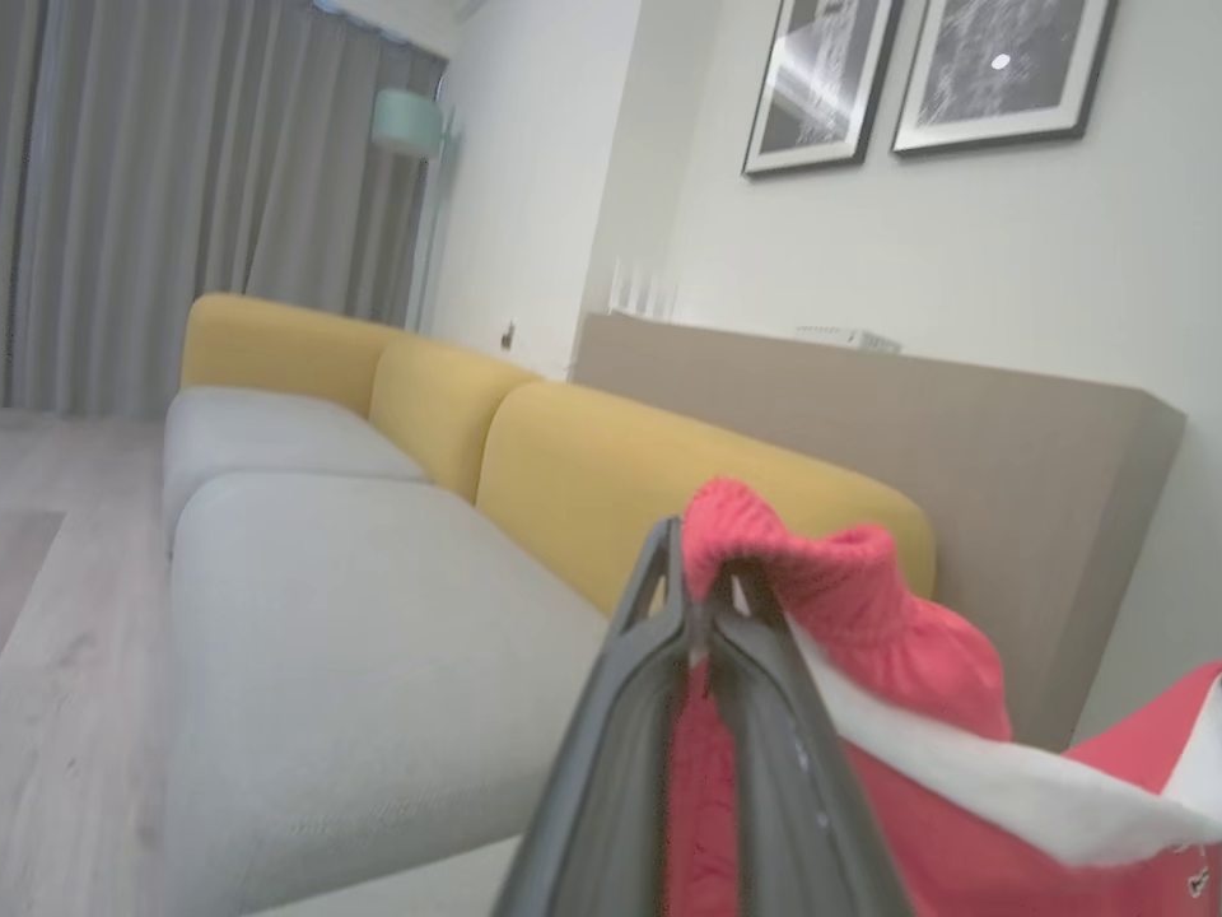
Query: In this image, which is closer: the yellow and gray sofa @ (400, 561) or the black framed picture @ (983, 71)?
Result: the yellow and gray sofa
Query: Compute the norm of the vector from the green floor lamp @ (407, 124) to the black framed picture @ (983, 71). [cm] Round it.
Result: 246 cm
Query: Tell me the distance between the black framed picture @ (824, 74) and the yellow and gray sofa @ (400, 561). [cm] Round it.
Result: 156 cm
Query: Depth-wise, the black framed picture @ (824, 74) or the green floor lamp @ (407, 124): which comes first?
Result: the black framed picture
